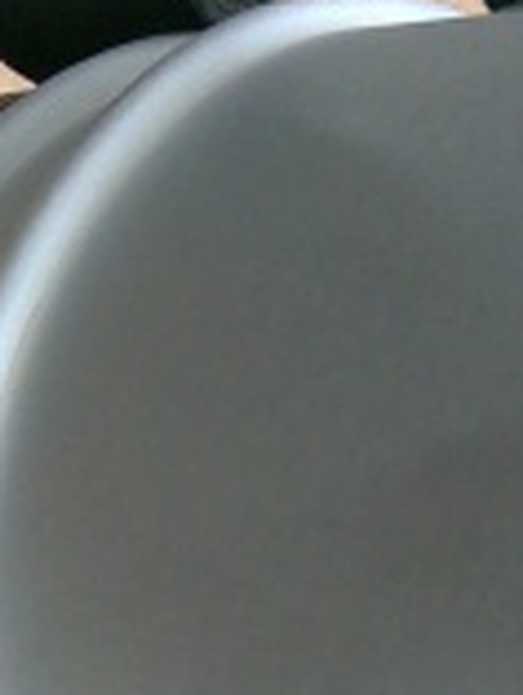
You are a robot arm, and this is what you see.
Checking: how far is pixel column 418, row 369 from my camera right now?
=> 1.5 in
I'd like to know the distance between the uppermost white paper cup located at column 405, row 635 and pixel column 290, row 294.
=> 0.6 in
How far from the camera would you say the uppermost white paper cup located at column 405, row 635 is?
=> 1.4 in
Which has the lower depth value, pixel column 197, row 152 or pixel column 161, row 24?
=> pixel column 197, row 152
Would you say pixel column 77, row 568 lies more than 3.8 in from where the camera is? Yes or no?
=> no
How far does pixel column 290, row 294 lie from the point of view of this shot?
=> 1.7 in
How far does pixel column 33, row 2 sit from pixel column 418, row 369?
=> 2.2 in
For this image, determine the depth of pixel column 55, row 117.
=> 2.6 in
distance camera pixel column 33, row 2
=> 3.1 in
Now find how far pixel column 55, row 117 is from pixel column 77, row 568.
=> 1.3 in
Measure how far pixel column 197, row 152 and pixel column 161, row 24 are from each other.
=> 1.3 in
